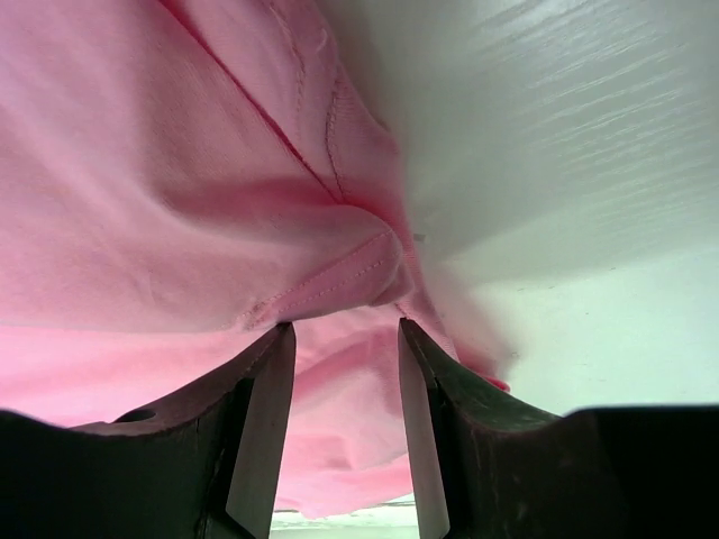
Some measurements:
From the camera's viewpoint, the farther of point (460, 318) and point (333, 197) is point (460, 318).
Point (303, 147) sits 4.3 inches from the camera.
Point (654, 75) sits 3.8 inches from the camera.
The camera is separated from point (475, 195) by 5.0 inches.
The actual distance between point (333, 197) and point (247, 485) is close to 2.9 inches.
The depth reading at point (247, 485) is 3.5 inches.
